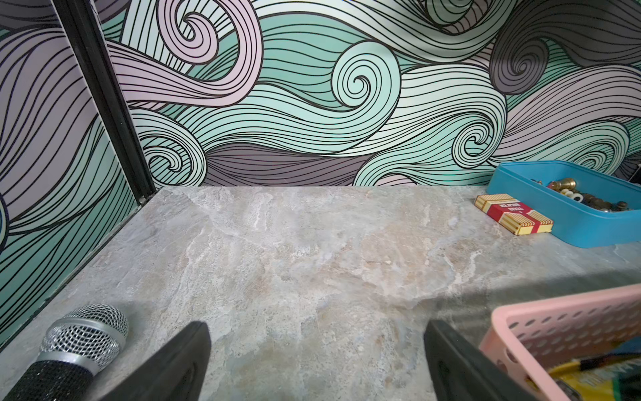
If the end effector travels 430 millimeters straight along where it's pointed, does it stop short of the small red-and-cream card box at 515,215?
No
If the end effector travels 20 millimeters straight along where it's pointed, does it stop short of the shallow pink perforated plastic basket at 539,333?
Yes
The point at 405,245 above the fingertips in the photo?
Yes.
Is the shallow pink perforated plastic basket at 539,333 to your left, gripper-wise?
No
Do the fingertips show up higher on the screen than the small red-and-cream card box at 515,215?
No.
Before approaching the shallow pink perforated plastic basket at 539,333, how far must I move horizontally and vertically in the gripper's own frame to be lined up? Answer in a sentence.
To line the gripper up with the shallow pink perforated plastic basket at 539,333 in its own frame, it should move 6.9 inches right and 3.0 inches down.
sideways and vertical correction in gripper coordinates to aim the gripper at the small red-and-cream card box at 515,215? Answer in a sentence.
The sideways and vertical offset from the gripper's axis to the small red-and-cream card box at 515,215 is 13.4 inches right and 4.0 inches down.
